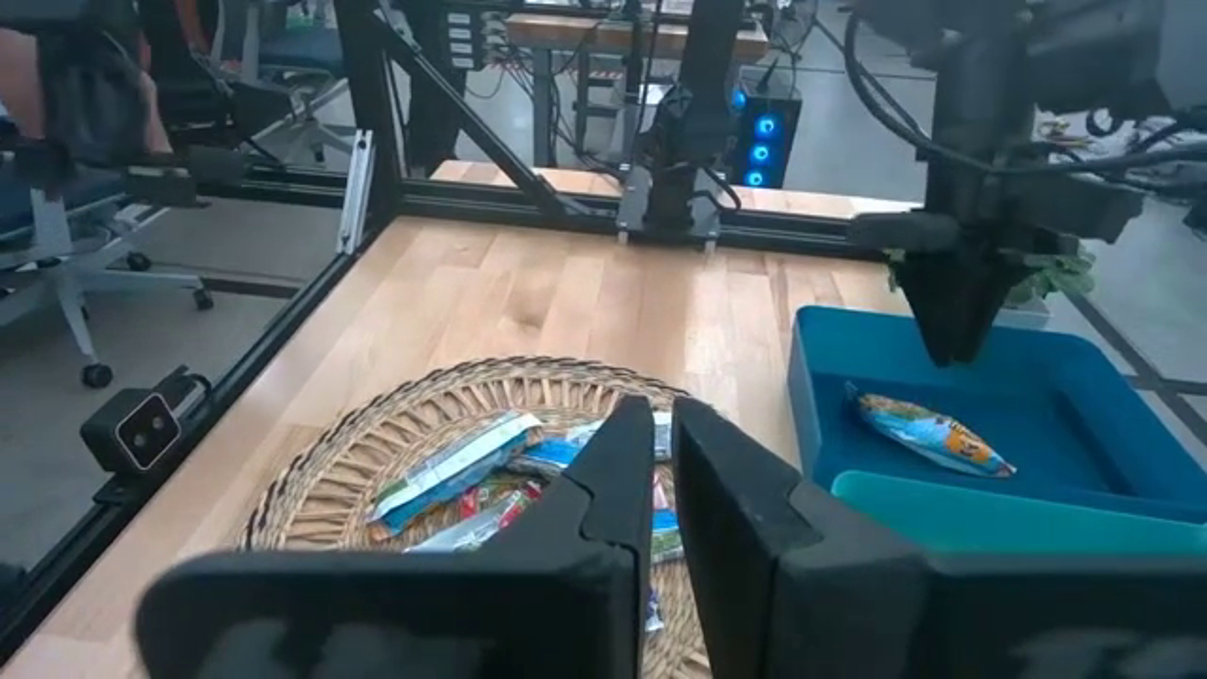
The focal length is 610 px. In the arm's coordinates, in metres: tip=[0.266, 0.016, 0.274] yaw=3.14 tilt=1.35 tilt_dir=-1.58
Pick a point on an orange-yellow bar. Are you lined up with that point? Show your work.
Orange-yellow bar: at (934, 434)
Spot straight below the gripper: below the image
Error right in the image: about 0.254 m
Error up in the image: about 0.274 m
Image right, in the arm's axes = (cos(yaw), sin(yaw)) = (cos(3.14), sin(3.14)) = (-1.000, 0.002)
Image up, in the arm's axes = (-sin(yaw), cos(yaw)) = (-0.002, -1.000)
Move = error right * image right + error up * image up = 0.254 * (-1.000, 0.002) + 0.274 * (-0.002, -1.000) = (-0.255, -0.273) m
Goal = tip + move = (0.266, 0.016) + (-0.255, -0.273) = (0.011, -0.257) m
Distance to move = sqrt((-0.255)^2 + (-0.273)^2) = 0.374 m
Lined up (within 0.02 m)? 0.374 >= 0.02, so no
